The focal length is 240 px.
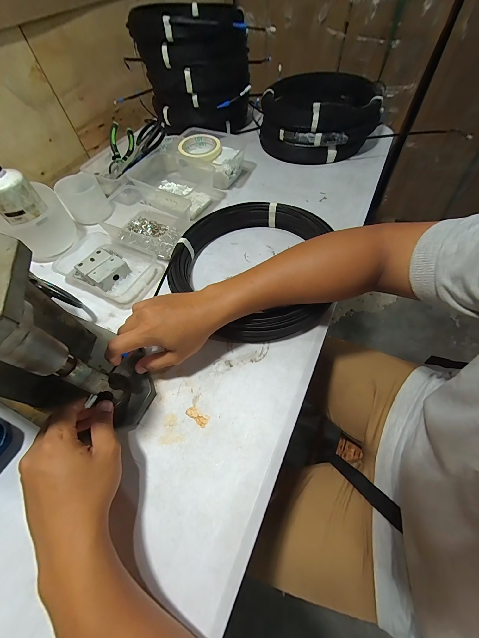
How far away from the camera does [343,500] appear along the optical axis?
0.388 metres

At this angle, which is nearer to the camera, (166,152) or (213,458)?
(213,458)

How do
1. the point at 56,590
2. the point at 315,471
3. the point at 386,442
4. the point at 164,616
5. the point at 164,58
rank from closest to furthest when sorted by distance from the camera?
the point at 56,590 → the point at 164,616 → the point at 386,442 → the point at 315,471 → the point at 164,58

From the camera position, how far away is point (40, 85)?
62.7 cm

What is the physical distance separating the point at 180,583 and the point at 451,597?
0.235 metres

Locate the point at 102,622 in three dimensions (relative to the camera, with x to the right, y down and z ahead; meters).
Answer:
(-0.101, 0.222, 0.179)

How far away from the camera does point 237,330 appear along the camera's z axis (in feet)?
1.162

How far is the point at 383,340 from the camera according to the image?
1.117 m

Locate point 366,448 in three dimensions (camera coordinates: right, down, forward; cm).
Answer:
(21.9, 22.3, 42.3)

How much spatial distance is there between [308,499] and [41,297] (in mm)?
496

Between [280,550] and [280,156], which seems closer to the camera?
[280,550]

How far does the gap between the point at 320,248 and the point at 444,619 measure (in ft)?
1.169

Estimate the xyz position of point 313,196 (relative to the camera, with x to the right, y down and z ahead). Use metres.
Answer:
(0.168, -0.280, 0.559)

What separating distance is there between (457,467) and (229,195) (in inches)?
24.05

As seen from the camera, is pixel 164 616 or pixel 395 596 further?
pixel 395 596

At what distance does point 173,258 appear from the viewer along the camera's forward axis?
0.432 metres

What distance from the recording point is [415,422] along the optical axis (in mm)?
383

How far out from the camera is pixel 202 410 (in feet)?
1.097

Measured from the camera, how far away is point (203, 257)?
19.20 inches

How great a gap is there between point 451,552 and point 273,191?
2.085 feet

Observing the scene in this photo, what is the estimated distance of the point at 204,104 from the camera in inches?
24.79

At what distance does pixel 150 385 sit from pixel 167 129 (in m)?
0.752

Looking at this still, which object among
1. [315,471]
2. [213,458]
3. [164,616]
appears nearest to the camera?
[164,616]
